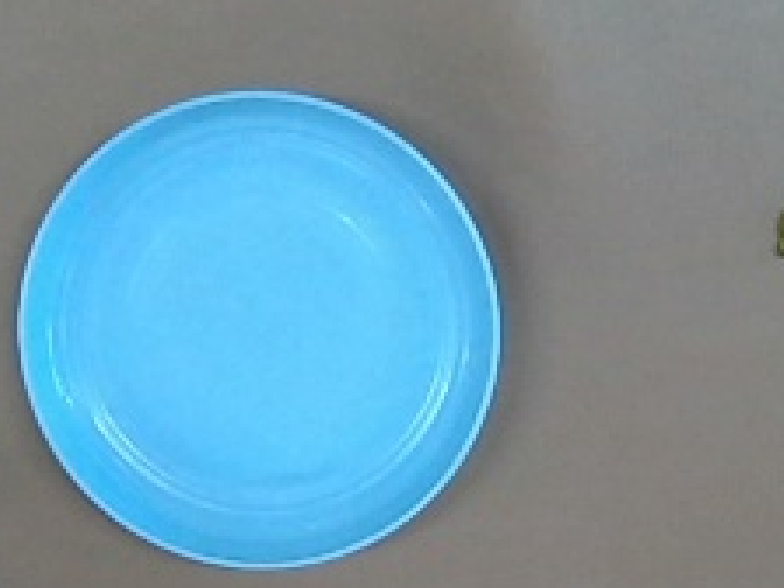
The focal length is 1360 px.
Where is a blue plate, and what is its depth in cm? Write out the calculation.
Pixel: (260, 292)
Edges: (19, 330), (498, 330)
Apparent size = 498 − 19 = 479 px
Real size ≈ 19.7 cm
Depth = focal length × real size / apparent size = 1360 × 19.7 / 479 = 55.9 cm
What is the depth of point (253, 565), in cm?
57.4
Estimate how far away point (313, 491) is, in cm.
58.5
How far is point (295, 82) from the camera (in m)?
0.564
